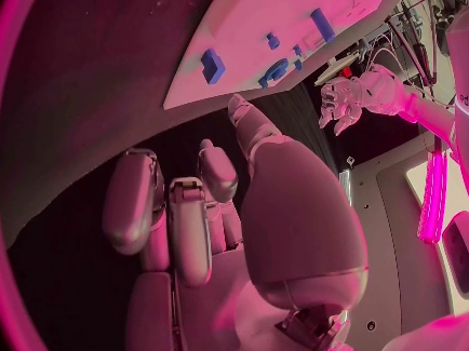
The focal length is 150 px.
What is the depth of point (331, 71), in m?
1.353
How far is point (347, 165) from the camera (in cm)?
277.1
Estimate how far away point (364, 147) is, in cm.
250.7
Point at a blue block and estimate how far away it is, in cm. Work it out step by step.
Position in the image: (214, 67)
Edges: (205, 51), (218, 80)
Span in the image = √((218 − 205)² + (80 − 51)²) = 32 px
Actual span ≈ 2.9 cm
Depth = focal length × actual span ÷ span in the image = 150 × 2.9 ÷ 32 = 13.6 cm
